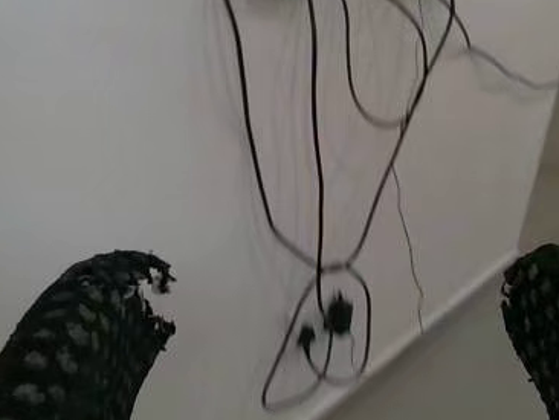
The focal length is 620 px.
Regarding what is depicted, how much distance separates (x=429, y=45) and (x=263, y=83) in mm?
410

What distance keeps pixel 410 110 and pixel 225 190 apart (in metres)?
0.436

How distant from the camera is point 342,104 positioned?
0.894 m

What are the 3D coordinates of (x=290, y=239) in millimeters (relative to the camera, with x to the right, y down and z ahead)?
(17, 42, 895)

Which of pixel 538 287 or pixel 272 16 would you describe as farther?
pixel 272 16

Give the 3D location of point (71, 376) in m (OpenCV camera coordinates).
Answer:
(-0.022, 0.018, 0.067)

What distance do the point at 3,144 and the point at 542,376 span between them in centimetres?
51.3

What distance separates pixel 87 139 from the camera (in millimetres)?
581

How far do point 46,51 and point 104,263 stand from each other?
471mm

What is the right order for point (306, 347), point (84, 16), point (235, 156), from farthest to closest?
1. point (306, 347)
2. point (235, 156)
3. point (84, 16)

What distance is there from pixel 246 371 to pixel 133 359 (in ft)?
2.805

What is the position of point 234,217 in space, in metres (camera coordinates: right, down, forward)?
(-0.056, 0.010, 0.784)

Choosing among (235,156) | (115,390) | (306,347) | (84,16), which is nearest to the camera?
(115,390)

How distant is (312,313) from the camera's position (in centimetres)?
100.6

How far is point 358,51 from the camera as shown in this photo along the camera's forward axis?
0.886 m

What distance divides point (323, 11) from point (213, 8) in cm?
19.6

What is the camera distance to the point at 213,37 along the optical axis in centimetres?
66.1

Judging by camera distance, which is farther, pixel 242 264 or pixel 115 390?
pixel 242 264

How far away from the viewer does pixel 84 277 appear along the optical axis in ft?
0.322

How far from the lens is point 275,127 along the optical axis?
0.790 metres

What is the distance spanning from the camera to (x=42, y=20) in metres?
0.515

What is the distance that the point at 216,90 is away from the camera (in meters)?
0.687

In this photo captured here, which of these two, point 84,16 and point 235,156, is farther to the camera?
point 235,156
